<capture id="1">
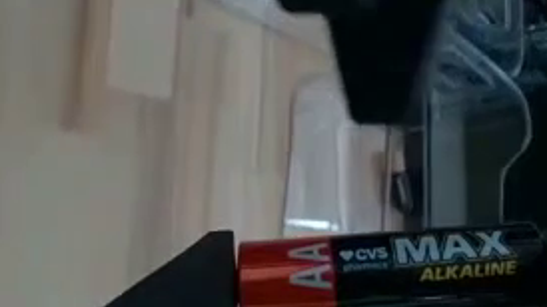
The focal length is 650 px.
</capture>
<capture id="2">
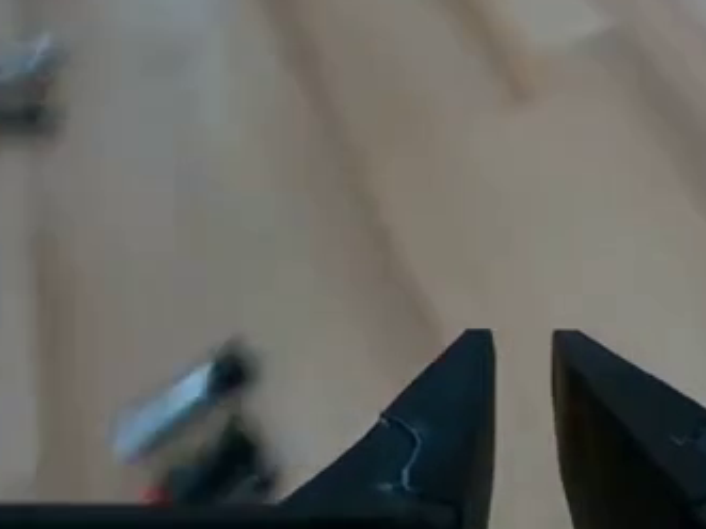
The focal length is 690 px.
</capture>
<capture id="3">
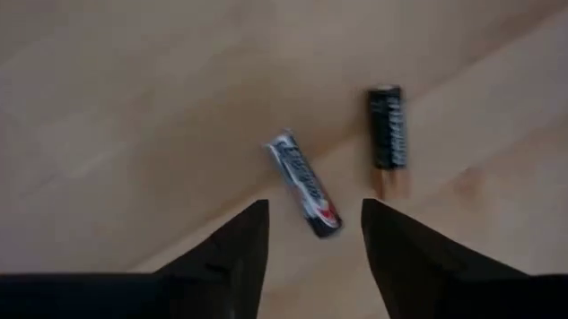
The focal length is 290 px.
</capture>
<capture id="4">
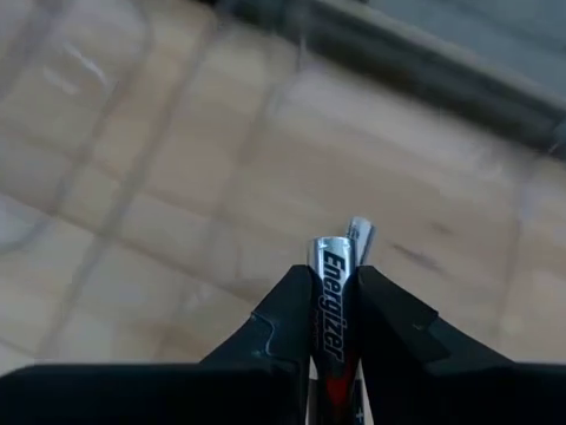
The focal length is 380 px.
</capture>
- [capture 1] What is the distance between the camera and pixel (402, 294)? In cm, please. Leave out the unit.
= 9.7
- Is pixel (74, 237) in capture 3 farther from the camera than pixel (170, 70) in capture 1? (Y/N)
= N
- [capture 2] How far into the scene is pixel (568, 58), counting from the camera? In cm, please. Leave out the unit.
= 29.7
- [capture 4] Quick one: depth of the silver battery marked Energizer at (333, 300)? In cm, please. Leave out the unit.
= 9.2
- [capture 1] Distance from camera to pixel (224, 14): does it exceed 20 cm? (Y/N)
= Y
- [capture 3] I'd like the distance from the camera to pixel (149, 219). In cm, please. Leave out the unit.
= 12.7
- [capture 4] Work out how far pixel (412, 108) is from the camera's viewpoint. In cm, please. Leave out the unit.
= 20.2
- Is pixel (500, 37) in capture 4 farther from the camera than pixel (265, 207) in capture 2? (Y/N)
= N
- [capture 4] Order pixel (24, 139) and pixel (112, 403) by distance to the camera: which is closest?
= pixel (112, 403)
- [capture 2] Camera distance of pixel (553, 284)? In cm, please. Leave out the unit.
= 24.1
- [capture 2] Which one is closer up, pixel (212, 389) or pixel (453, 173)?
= pixel (212, 389)
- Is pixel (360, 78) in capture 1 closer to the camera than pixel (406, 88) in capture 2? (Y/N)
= Y
